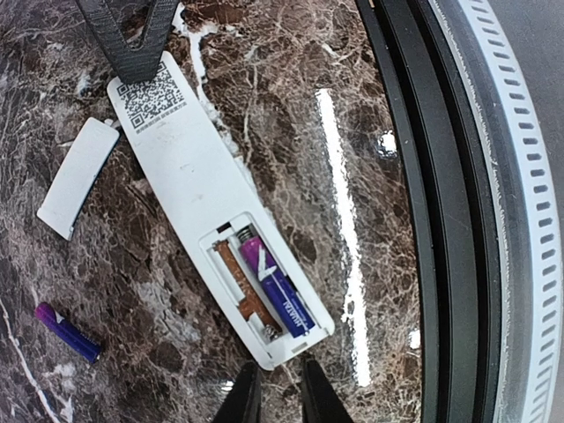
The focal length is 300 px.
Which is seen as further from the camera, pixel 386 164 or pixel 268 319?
pixel 386 164

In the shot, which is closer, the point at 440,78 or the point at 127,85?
the point at 127,85

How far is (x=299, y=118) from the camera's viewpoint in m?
0.143

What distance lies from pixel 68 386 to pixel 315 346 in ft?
0.459

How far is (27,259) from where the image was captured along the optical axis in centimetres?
12.8

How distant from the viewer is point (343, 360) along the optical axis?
0.133 metres

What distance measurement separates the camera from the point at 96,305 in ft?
0.423

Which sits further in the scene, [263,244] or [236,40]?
[236,40]

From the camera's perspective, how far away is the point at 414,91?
0.149m

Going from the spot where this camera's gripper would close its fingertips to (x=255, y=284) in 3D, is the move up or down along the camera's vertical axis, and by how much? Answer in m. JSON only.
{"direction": "up", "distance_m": 0.026}

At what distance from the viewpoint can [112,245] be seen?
5.21 inches

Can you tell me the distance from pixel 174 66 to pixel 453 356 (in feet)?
0.676

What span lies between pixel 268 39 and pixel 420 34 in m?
0.098

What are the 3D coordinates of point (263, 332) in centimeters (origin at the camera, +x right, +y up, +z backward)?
(-0.5, -4.8, -11.4)

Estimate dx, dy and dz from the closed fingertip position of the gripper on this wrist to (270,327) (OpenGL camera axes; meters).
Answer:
(-0.004, 0.008, -0.022)

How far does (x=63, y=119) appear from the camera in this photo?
0.137 metres

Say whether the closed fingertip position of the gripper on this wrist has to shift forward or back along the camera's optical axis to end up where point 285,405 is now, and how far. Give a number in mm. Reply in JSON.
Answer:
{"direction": "back", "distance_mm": 27}

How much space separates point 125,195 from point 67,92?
3.11 inches

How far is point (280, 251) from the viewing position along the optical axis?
0.383ft

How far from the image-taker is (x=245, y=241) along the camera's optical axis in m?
0.117

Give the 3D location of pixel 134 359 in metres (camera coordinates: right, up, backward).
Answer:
(-0.070, -0.073, -0.127)

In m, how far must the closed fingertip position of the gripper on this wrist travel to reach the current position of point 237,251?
0.049

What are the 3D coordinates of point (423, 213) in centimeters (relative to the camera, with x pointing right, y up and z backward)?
(7.6, -0.1, -14.2)

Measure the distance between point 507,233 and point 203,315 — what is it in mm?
173

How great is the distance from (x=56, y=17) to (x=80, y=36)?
40 mm
